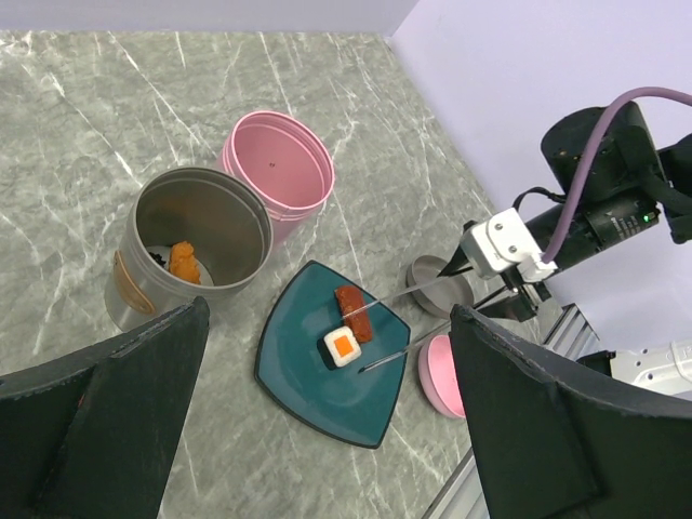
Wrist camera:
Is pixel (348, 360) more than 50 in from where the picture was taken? nope
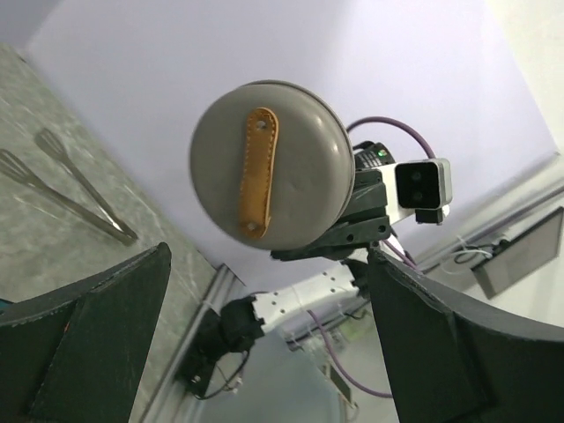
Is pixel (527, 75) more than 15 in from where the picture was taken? yep
